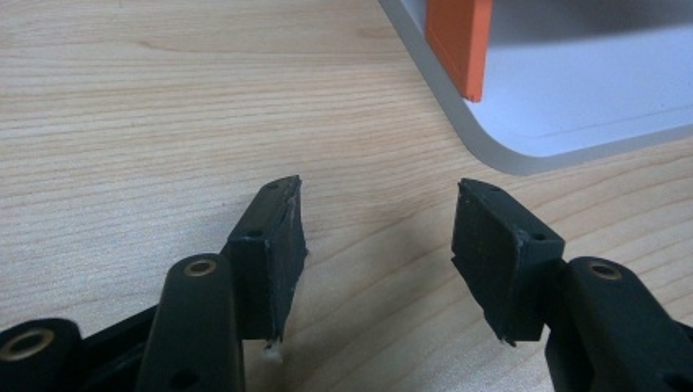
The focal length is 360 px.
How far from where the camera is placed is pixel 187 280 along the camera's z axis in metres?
0.062

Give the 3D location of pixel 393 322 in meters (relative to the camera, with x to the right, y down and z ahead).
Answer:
(0.013, 0.036, 0.102)

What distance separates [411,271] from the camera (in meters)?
0.110

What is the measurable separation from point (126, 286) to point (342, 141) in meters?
0.081

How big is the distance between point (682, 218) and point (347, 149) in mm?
137

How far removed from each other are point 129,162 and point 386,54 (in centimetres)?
11.2

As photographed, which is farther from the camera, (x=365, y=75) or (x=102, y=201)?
(x=365, y=75)

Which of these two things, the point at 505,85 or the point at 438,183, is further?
the point at 505,85

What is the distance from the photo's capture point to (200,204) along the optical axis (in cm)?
10.9

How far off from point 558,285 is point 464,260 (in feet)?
0.081

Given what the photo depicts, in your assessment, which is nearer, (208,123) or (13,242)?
(13,242)

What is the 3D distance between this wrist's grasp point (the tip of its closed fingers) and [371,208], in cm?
0.7

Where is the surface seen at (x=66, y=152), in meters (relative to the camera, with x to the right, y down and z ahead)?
(-0.087, -0.014, 0.109)

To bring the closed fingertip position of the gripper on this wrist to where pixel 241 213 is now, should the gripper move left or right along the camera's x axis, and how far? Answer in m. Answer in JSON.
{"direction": "left", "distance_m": 0.042}

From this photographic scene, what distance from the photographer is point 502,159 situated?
13.2 centimetres

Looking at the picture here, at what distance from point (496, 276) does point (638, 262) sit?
0.291 ft

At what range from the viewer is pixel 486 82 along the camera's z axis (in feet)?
0.490

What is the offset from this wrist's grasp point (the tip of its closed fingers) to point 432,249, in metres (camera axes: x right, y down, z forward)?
(0.018, 0.010, 0.002)

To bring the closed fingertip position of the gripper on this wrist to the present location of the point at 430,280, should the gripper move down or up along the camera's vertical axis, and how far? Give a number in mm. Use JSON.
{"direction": "down", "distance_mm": 19}

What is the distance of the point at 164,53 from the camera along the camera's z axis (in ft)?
0.447

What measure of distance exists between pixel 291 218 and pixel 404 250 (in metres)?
0.045

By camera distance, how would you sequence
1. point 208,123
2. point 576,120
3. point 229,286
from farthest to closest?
point 576,120 > point 208,123 > point 229,286

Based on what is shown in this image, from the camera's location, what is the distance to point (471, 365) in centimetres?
10.0

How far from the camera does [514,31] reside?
173 millimetres

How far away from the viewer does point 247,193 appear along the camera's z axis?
0.373 feet

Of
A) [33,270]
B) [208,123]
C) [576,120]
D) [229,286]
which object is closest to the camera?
[229,286]

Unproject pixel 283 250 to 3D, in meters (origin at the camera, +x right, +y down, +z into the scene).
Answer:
(-0.014, 0.012, 0.077)
